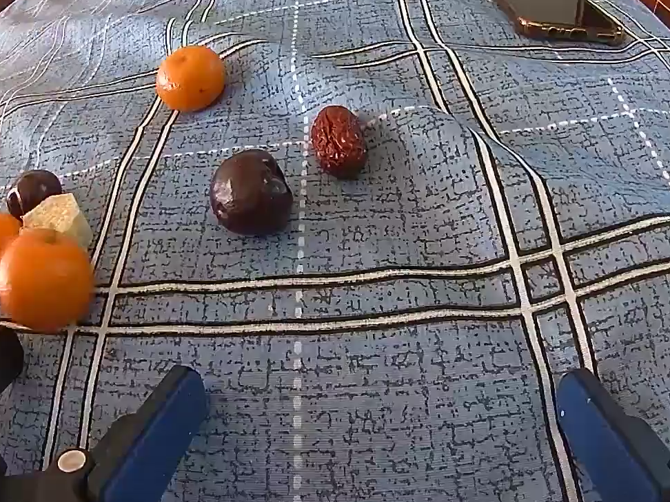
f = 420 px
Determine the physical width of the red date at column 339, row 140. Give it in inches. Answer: 0.8 inches.
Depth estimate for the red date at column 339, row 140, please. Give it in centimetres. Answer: 15.0 centimetres.
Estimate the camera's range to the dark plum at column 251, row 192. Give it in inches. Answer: 5.1 inches.
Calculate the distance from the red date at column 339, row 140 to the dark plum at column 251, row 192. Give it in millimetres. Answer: 40 millimetres.
